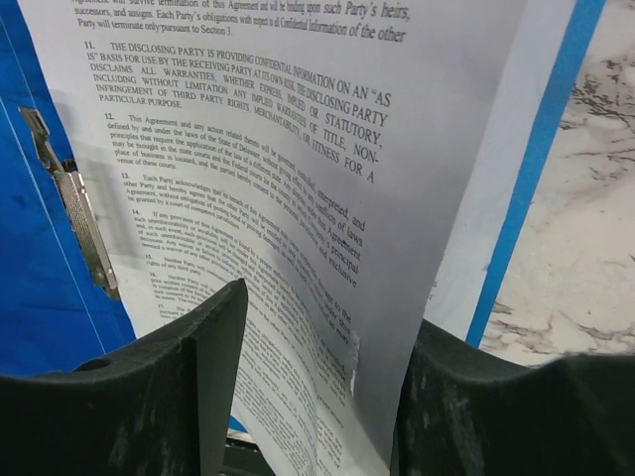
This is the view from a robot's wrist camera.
**Identify whichever of the metal clip at <74, 213> and the surface at <408, 413> lies farther from the camera.**
metal clip at <74, 213>

**Could you check if the surface at <207, 36> is closer to the camera than 30 cm? (Y/N)**
Y.

**I want to know how far the metal clip at <74, 213> is from the surface at <562, 416>. In centimetres, please. Digits only.**
21.5

**Roughly how far is the surface at <400, 281> from the surface at <207, 36> in the actual scene (centimetres)? Digits only.**
12.8

**Is it the surface at <562, 416> or the surface at <114, 48> that's closer to the camera?**
surface at <562, 416>

**So how far away from us is the surface at <20, 49> in this picture (centimetres)? Digits only.**
17.4

